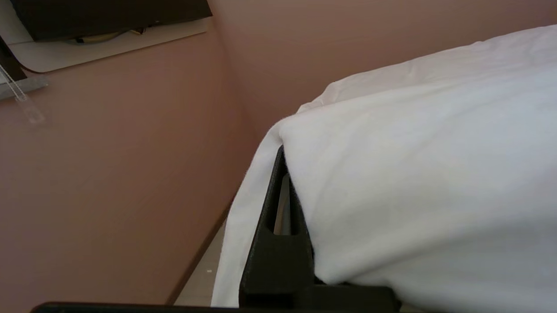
Now determine: point 526,21 or point 123,29, which is farther from the camera? Tell me briefly.
Answer:
Comparing point 123,29 and point 526,21, the more distant object is point 526,21.
Which lies at a shorter distance from the camera: point 193,163 or point 112,248? Tell me briefly.
Answer:
Of point 193,163 and point 112,248, the camera is closer to point 112,248.
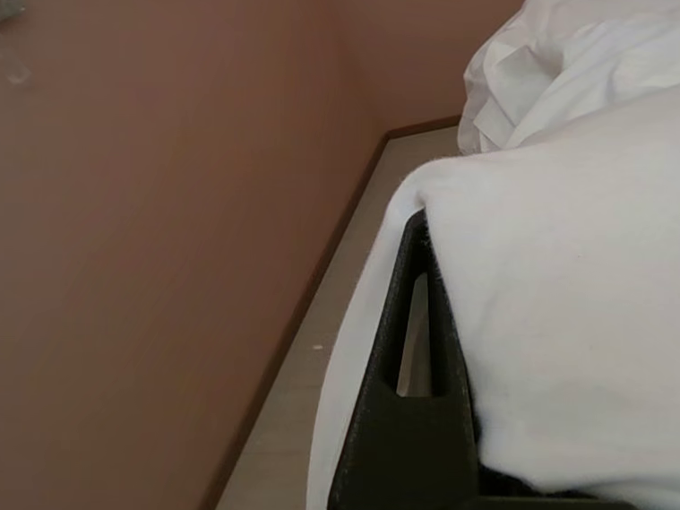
Now determine: point 54,501 or point 417,7, which is farther from the camera? Tell me briefly.
Answer:
Comparing point 417,7 and point 54,501, the more distant object is point 417,7.
Which lies at a shorter distance from the camera: point 393,14 or point 133,227? Tell me briefly.
Answer:
Of point 393,14 and point 133,227, the camera is closer to point 133,227.
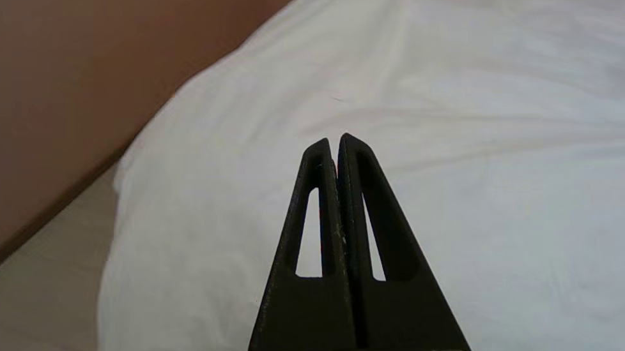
Now determine: point 16,235 or the duvet at 463,125, which is farther from the camera? Tell me briefly.
Answer:
Comparing the duvet at 463,125 and point 16,235, the more distant object is point 16,235.
Which lies at a shorter distance from the camera: point 181,284 or point 267,55? Tell me briefly.
Answer:
Of point 181,284 and point 267,55, the camera is closer to point 181,284.
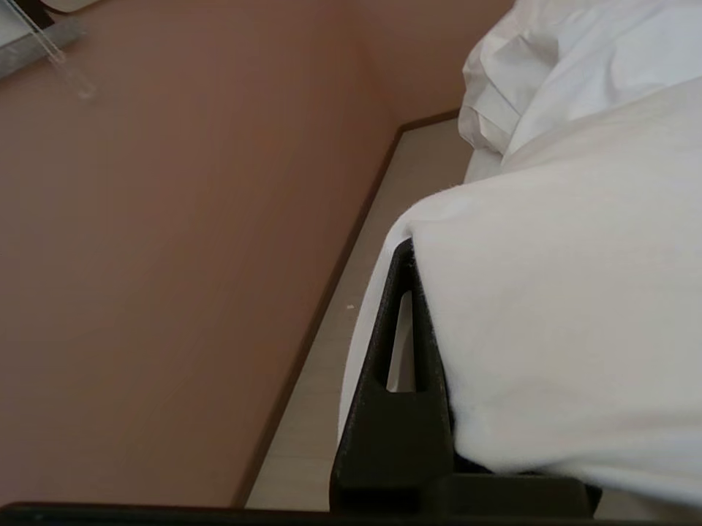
Now determine: point 14,413 or point 215,329, which is farther from the camera? Tell me briefly.
Answer:
Comparing point 215,329 and point 14,413, the more distant object is point 215,329.
Which lies at a shorter distance from the camera: the narrow floor strip at 336,329 or point 31,453? Tell me briefly.
Answer:
Of the narrow floor strip at 336,329 and point 31,453, the camera is closer to point 31,453.
